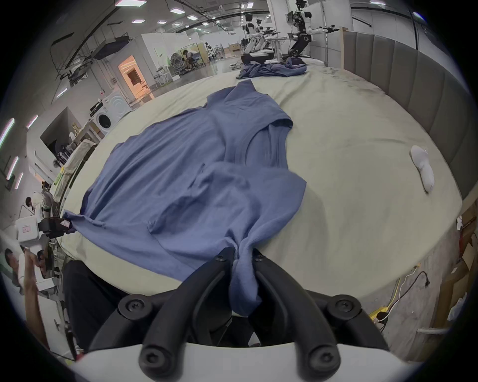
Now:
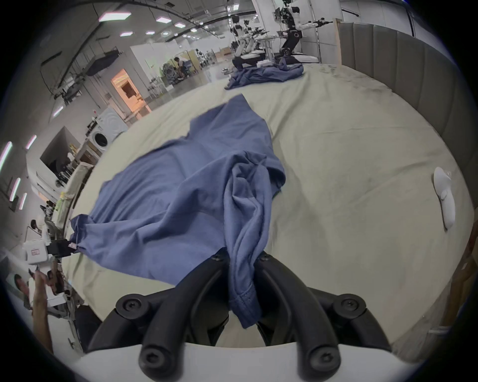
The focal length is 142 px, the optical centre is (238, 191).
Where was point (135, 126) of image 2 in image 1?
[144, 106]
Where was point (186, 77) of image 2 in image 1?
[193, 69]
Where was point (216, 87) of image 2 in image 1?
[227, 76]
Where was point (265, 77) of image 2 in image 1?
[272, 71]
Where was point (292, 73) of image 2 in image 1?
[296, 71]
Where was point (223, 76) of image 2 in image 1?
[231, 70]
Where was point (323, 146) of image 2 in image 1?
[312, 119]
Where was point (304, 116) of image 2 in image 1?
[301, 100]
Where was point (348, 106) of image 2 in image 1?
[339, 98]
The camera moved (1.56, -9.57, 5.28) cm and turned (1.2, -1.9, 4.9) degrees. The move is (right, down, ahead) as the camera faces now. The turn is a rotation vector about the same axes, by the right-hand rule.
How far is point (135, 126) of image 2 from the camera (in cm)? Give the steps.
Match in image 1: (144, 106)
Lens distortion: too large to triangulate
Estimated depth ~ 74.6 cm
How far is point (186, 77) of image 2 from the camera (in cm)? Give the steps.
Match in image 1: (193, 69)
Lens distortion: too large to triangulate
Estimated depth ~ 464.7 cm
